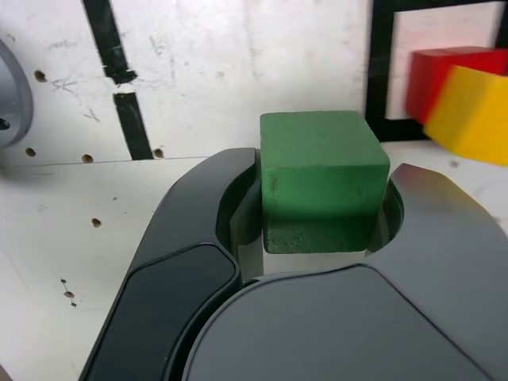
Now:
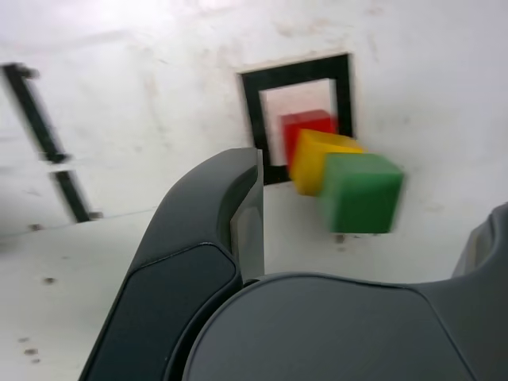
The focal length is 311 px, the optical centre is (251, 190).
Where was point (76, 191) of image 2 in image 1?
[138, 121]
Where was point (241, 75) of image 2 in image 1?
out of view
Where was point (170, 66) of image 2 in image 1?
out of view
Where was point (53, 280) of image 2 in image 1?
[100, 222]
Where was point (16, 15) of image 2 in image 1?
out of view
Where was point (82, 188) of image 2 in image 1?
[145, 118]
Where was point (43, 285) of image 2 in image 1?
[89, 226]
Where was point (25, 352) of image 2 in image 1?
[65, 294]
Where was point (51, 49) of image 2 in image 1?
out of view
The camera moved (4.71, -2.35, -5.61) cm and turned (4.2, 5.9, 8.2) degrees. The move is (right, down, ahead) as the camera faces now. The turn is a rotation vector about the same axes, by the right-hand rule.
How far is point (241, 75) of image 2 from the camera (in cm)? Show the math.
Same point in image 1: out of view, so can't triangulate
Depth by eye ≈ 25.9 cm
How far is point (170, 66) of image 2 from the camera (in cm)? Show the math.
Same point in image 1: out of view, so can't triangulate
Depth by eye ≈ 25.4 cm
